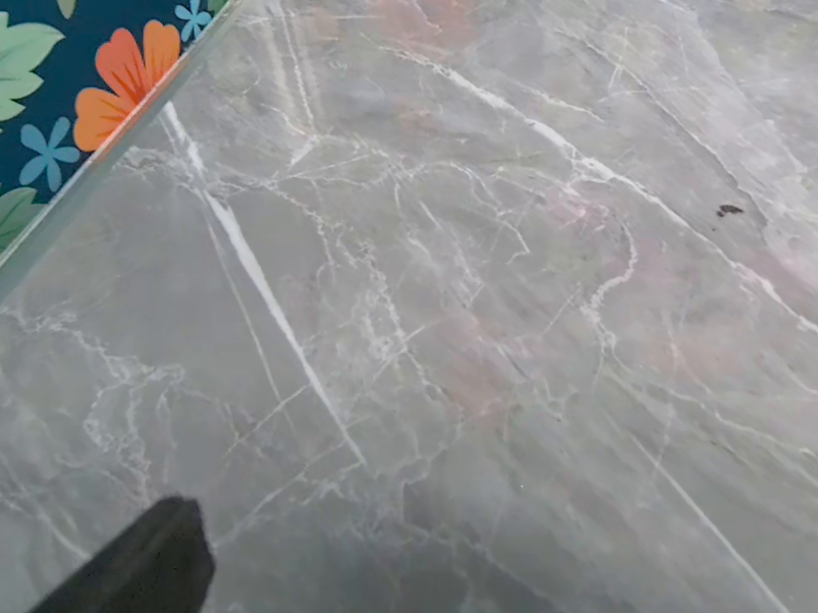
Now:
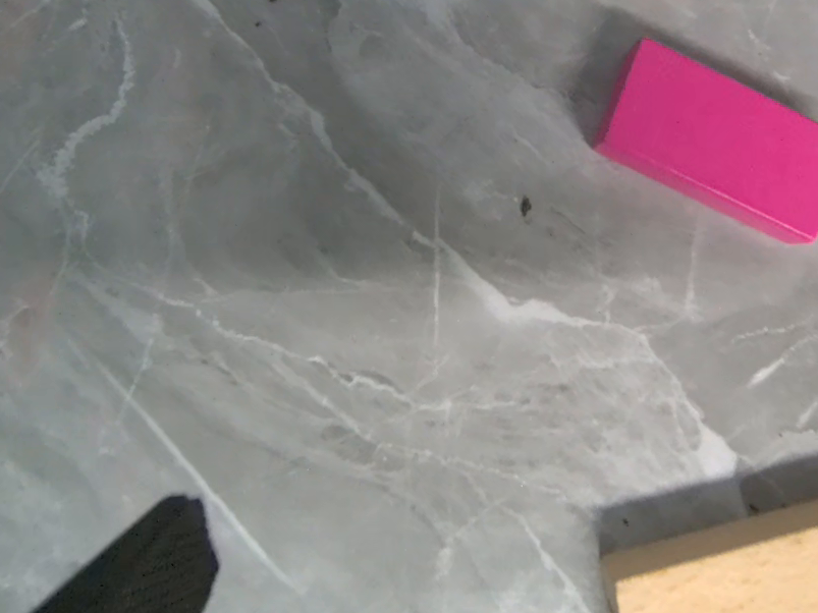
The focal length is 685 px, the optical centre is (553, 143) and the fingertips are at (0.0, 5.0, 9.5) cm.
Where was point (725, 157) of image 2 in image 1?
out of view
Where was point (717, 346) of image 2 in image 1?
out of view
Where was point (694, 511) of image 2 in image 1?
out of view
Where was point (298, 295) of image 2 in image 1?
[779, 400]
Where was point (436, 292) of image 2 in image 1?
out of view
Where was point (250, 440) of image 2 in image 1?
[763, 512]
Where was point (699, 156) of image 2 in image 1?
out of view
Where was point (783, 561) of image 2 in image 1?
out of view
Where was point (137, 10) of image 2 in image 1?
[635, 221]
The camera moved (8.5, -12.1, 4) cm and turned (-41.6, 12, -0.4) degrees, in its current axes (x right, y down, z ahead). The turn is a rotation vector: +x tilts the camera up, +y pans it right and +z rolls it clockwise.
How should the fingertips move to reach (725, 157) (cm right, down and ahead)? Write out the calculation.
Same point in image 1: out of view, so can't triangulate
Estimated depth ≈ 17.4 cm
Right of the camera = (x - centre x) × depth / focal length = (725 - 553) × 17.4 / 685 = 4.4 cm
Down from the camera = (y - centre y) × depth / focal length = (157 - 143) × 17.4 / 685 = 0.4 cm
Offset = (right, down, depth) - fingertips = (4.4, 0.4, 17.4) - (0.0, 5.0, 9.5) = (4.4, -4.6, 7.9) cm
Between the fingers? no
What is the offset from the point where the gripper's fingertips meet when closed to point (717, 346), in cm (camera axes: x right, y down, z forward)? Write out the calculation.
Same point in image 1: out of view, so can't triangulate
Estimated depth ≈ 18.4 cm
Right of the camera ≈ 4.4 cm
Down from the camera ≈ 5.1 cm
Offset = (right, down, depth) - fingertips = (4.4, 5.1, 18.4) - (0.0, 5.0, 9.5) = (4.4, 0.1, 8.9) cm
Between the fingers? no
